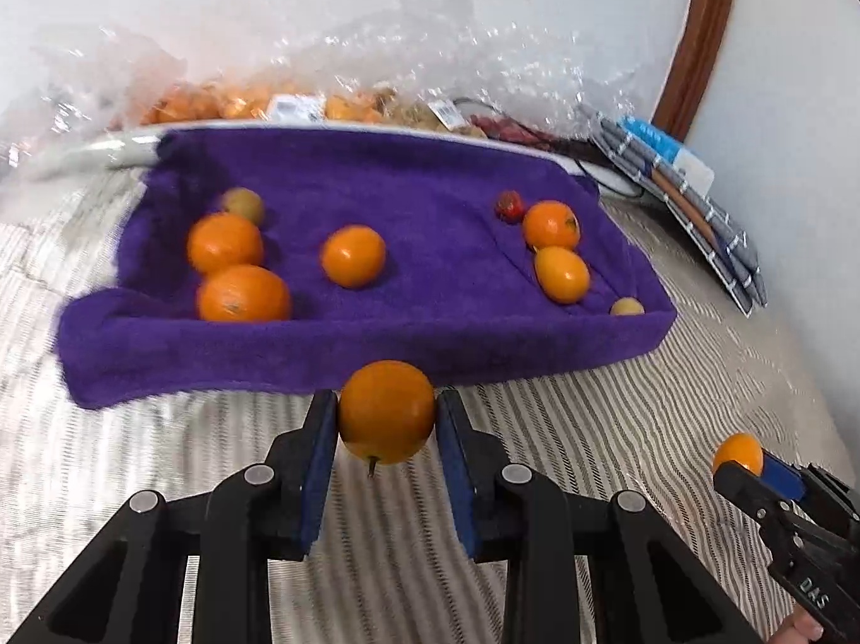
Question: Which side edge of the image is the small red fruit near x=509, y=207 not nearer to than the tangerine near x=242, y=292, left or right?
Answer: left

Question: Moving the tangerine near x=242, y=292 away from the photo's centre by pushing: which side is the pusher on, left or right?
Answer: right

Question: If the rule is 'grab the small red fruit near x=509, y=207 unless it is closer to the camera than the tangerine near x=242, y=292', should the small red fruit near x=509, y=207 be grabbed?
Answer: yes

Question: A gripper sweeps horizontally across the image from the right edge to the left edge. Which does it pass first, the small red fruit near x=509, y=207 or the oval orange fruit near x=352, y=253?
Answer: the small red fruit

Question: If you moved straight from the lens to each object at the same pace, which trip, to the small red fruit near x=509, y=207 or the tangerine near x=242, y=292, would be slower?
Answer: the small red fruit

